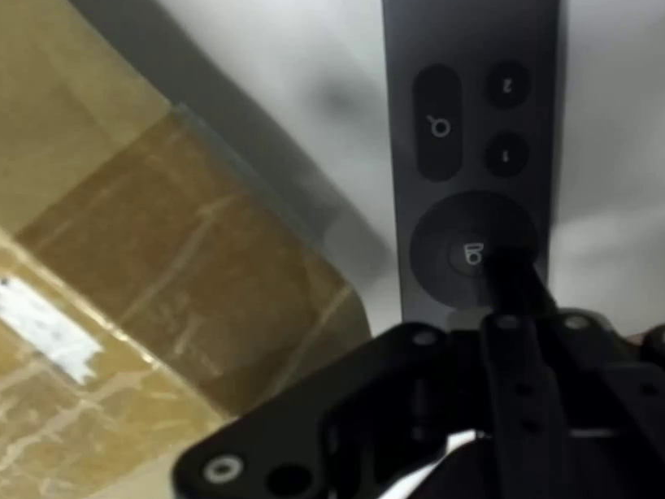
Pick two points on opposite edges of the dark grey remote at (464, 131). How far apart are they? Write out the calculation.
Physical size ≈ 4.9 cm
Edges: (391, 132), (561, 131)
Size in the image = √((561 - 391)² + (132 - 131)²) = 170 px
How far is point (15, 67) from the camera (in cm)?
10.6
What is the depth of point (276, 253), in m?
0.131
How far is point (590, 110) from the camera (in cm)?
17.1
